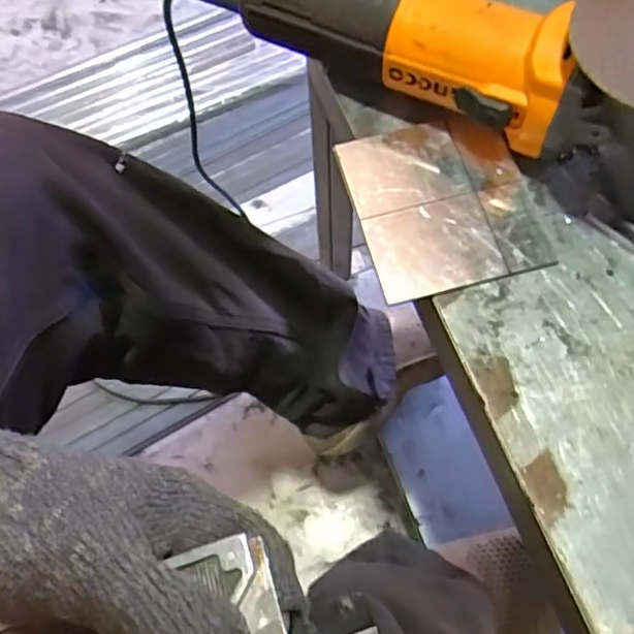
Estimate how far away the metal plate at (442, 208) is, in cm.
37.9
